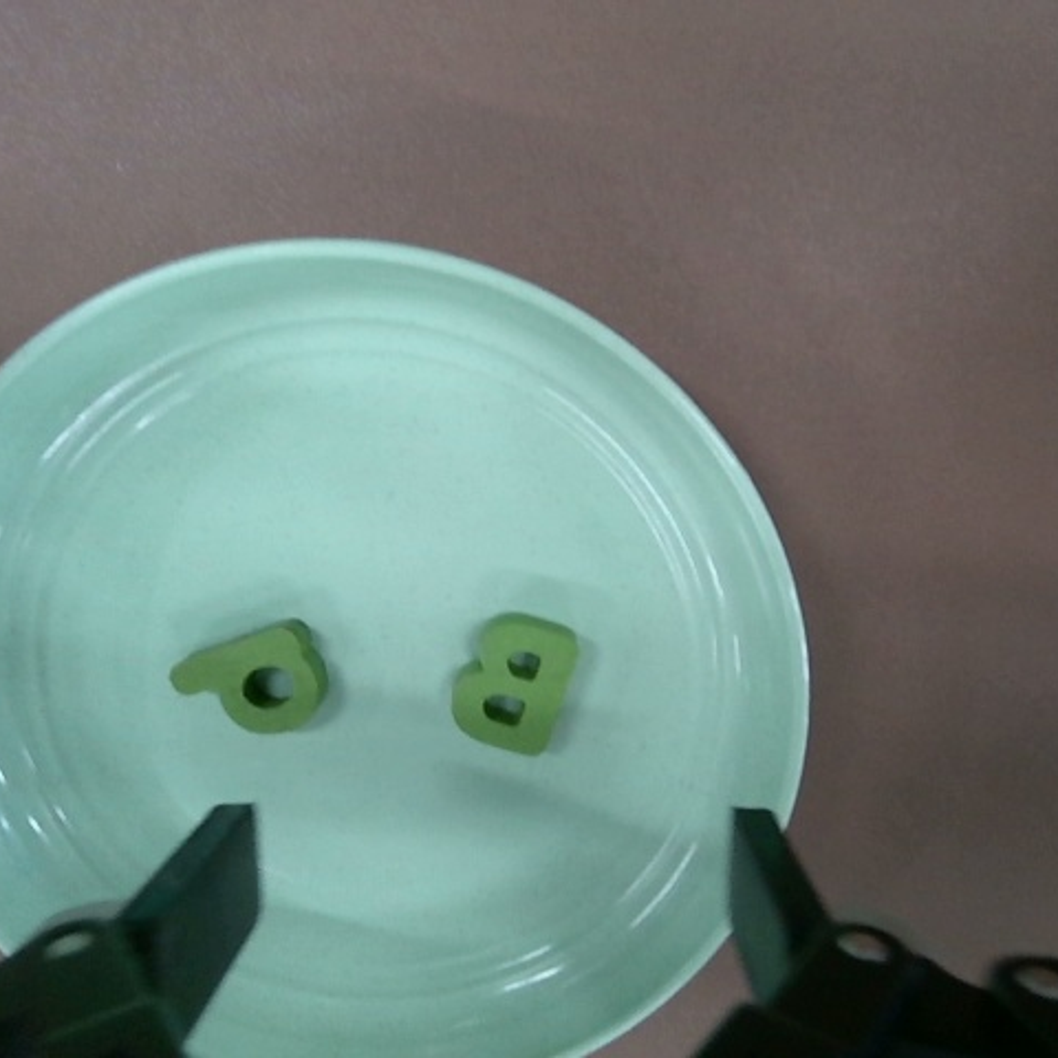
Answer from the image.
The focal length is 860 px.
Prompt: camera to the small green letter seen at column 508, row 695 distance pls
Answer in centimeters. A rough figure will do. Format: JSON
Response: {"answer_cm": 19}

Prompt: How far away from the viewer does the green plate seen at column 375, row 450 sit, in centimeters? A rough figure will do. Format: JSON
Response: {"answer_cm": 19}

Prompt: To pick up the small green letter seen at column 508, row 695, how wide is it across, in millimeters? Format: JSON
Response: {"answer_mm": 22}

